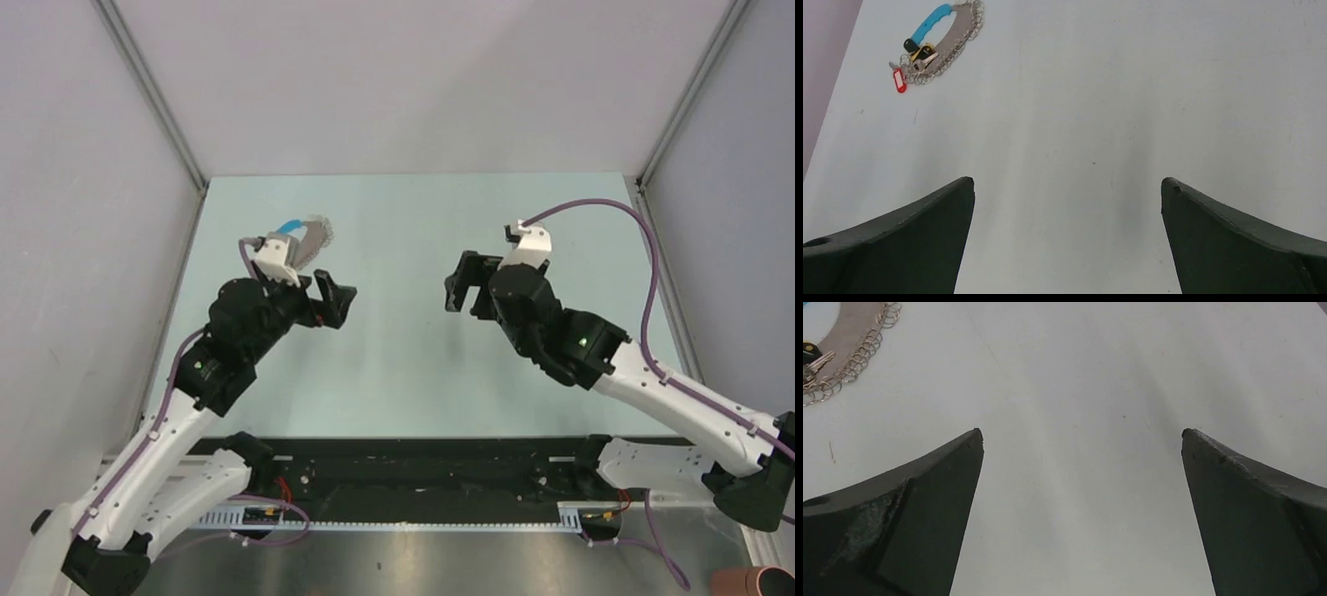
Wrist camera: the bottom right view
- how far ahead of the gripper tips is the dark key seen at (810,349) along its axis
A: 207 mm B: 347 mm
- A
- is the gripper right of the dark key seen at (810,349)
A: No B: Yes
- B
